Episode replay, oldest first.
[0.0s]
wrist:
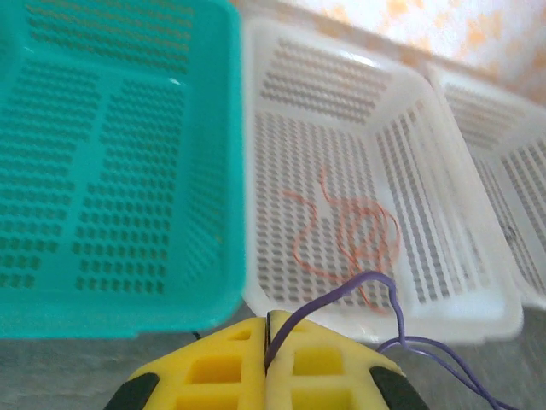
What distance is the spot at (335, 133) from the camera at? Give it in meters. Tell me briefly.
Looks like 0.484 m.
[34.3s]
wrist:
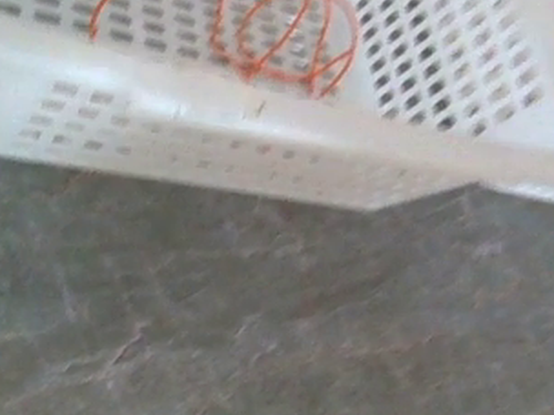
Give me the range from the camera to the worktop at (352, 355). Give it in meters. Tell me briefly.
Maybe 0.307 m.
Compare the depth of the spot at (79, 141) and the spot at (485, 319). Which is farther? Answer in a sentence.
The spot at (485, 319) is further.
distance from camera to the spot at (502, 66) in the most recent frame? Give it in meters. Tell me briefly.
Approximately 0.322 m.
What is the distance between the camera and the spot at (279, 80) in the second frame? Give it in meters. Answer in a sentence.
The spot at (279, 80) in the second frame sits about 0.355 m away.
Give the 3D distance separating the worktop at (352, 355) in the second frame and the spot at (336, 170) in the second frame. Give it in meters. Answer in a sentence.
They're about 0.088 m apart.
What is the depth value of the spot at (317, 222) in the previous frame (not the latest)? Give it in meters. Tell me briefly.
Looks like 0.391 m.
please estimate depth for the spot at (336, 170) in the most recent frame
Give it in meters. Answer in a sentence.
The camera is 0.268 m from the spot at (336, 170) in the most recent frame.
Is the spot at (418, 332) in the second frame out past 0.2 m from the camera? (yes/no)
yes
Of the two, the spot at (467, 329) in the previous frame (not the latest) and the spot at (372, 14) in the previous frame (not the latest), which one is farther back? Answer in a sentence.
The spot at (372, 14) in the previous frame (not the latest) is more distant.
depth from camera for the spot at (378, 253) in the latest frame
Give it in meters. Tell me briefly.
0.344 m, roughly.
